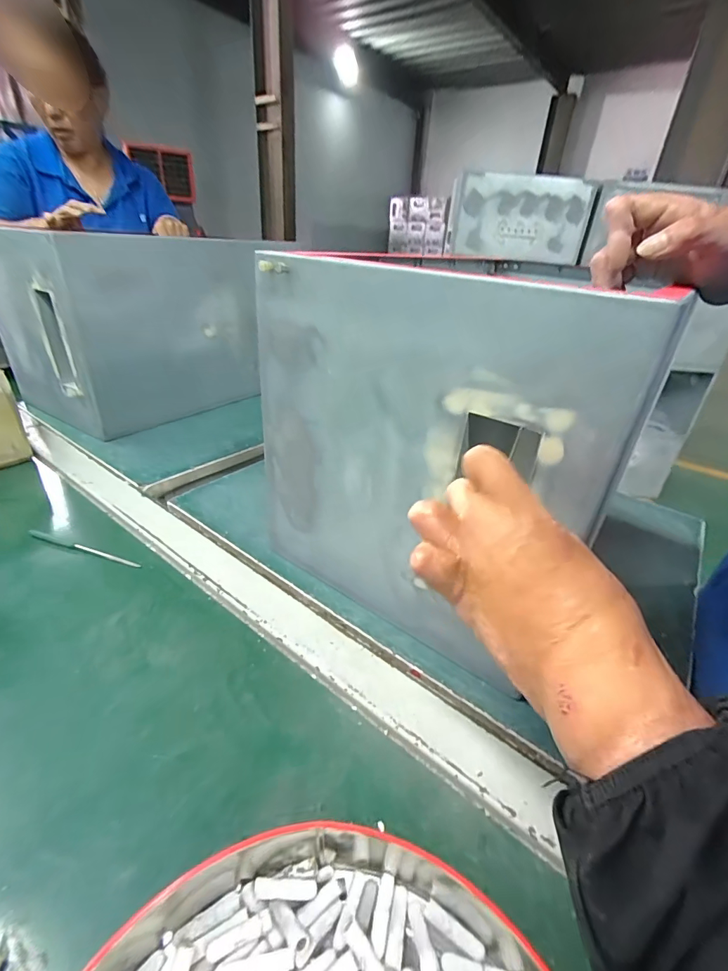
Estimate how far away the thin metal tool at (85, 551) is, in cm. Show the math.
Edges: (29, 533), (140, 568)
True span parallel to the image plane ~ 13.5 cm
Span in pixels = sqrt((140 - 29)**2 + (568 - 533)**2) = 116 px
Focal length ~ 430 px
Depth = focal length * true span / span in pixels = 430 * 13.5 / 116 = 50.0 cm
